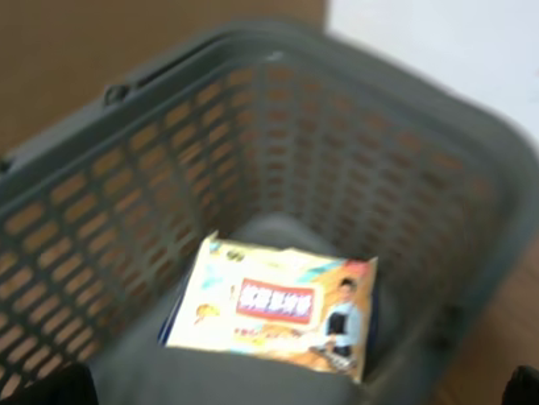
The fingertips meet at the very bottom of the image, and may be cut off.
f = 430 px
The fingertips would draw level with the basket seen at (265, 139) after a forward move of 388 millimetres.
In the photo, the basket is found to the left of the gripper.
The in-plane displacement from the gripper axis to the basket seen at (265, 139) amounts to 34 millimetres left and 35 millimetres down.
